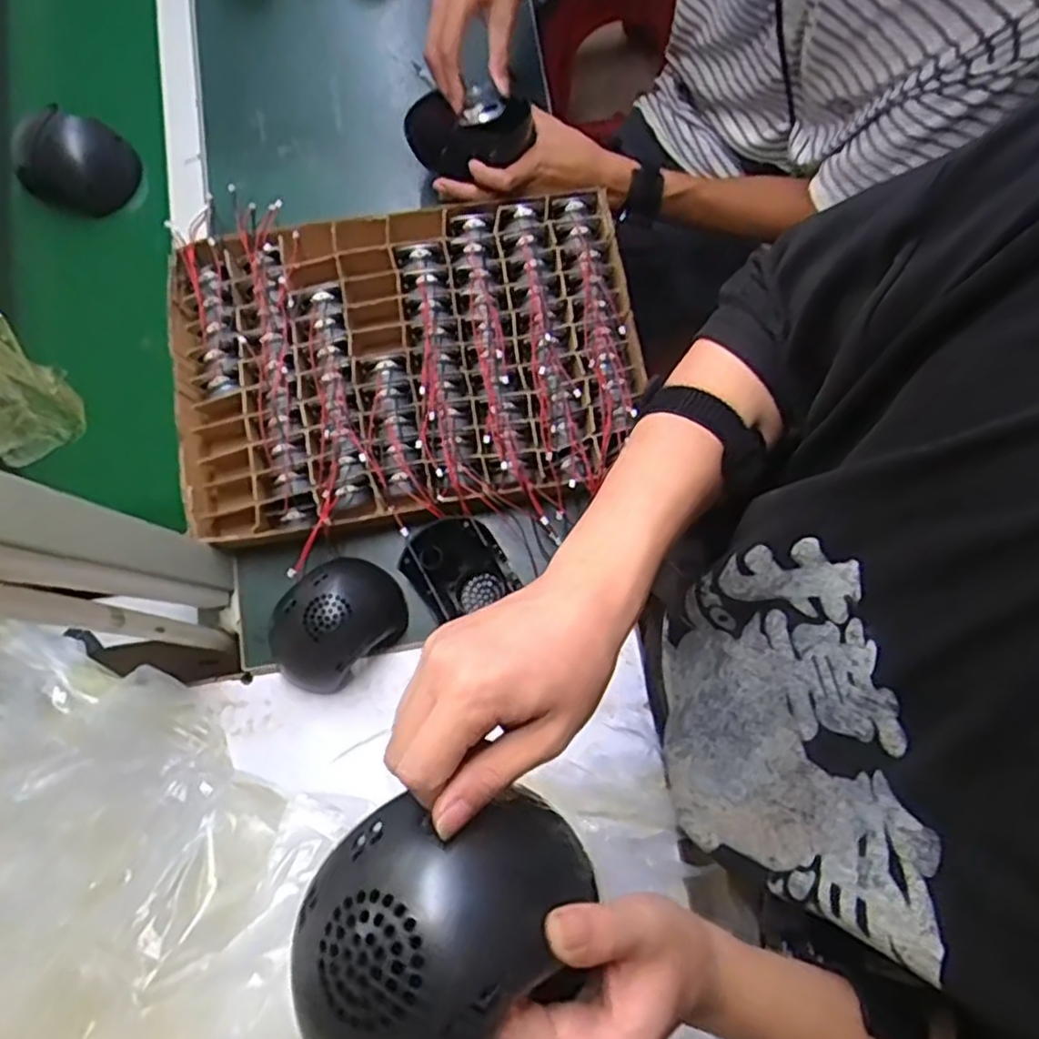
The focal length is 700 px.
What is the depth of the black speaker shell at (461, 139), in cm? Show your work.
Edge pixels: (404, 136), (536, 136)
Actual size ~ 13.6 cm
Size in the image = 536 - 404 = 132 px
Distance = focal length * actual size / size in the image = 700 * 13.6 / 132 = 72.1 cm
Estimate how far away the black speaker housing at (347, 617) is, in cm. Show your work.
Edge pixels: (280, 671), (394, 578)
Actual size ~ 13.6 cm
Size in the image = sqrt((394 - 280)**2 + (671 - 578)**2) = 147 px
Distance = focal length * actual size / size in the image = 700 * 13.6 / 147 = 64.8 cm
